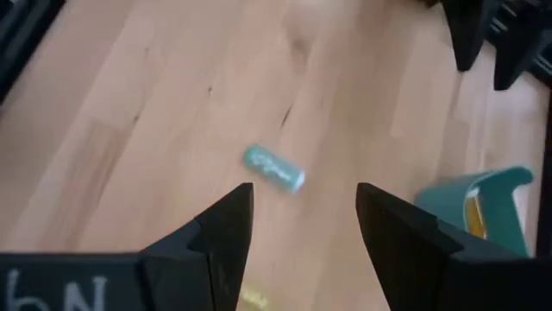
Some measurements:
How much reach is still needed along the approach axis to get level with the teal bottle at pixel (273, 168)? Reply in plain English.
Along the gripper's pointing direction, the teal bottle at pixel (273, 168) lies ahead of the fingertips by 0.174 m.
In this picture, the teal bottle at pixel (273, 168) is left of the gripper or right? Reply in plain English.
To bring the tool in line with the teal bottle at pixel (273, 168), nudge it left.
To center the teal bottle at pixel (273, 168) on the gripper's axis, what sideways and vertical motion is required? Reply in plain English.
To center the teal bottle at pixel (273, 168) on the tool axis, the gripper moves 0.012 m to the left and 0.061 m down.
